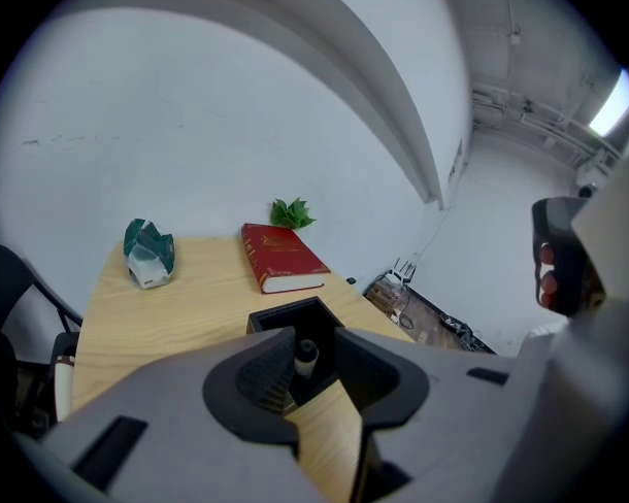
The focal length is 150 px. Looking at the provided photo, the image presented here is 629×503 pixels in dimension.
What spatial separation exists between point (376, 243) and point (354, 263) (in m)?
0.29

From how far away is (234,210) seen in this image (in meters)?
0.46

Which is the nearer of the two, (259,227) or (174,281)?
(174,281)

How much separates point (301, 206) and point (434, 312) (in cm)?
282.0

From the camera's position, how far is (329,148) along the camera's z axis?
1.786ft

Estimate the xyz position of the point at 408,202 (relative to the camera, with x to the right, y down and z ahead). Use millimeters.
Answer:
(891, -466, 1300)

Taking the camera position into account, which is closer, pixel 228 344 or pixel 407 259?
pixel 228 344

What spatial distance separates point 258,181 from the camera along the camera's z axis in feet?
1.50

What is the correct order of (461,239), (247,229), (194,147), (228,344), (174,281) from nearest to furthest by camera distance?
1. (228,344)
2. (174,281)
3. (194,147)
4. (247,229)
5. (461,239)

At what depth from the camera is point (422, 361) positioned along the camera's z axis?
0.166 feet

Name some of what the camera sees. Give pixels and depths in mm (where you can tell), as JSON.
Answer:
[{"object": "holder", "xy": [278, 319], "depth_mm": 160}, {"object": "marker", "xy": [305, 358]}]

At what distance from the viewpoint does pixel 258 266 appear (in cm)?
33.7

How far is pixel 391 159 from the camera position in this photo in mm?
813

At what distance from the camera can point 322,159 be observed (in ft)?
1.81

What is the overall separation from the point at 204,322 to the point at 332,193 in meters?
0.66

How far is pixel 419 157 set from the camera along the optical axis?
36.14 inches

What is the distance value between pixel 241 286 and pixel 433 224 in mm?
2753

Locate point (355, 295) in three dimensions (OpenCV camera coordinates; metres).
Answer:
(0.121, 0.131, 0.444)
